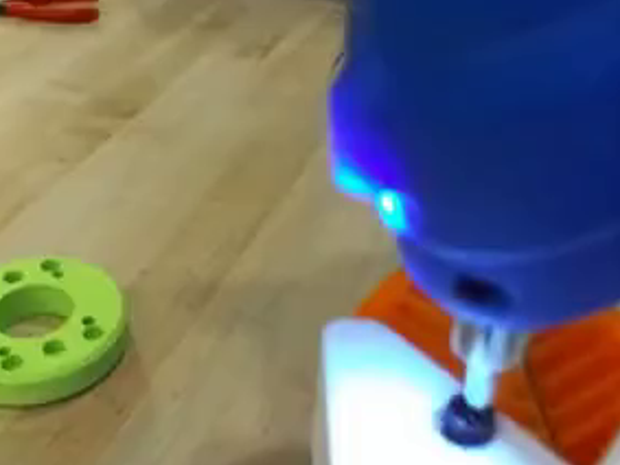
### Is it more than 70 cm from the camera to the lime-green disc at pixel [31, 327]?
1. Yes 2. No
2. No

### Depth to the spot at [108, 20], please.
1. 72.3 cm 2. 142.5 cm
1. 72.3 cm

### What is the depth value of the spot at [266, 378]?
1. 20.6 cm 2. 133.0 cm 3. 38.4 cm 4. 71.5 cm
3. 38.4 cm

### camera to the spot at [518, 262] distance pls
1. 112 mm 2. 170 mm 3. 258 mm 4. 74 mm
1. 112 mm

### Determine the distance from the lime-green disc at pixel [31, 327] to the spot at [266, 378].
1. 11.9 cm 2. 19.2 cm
1. 11.9 cm

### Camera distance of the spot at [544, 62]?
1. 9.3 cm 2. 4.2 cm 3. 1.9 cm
1. 9.3 cm

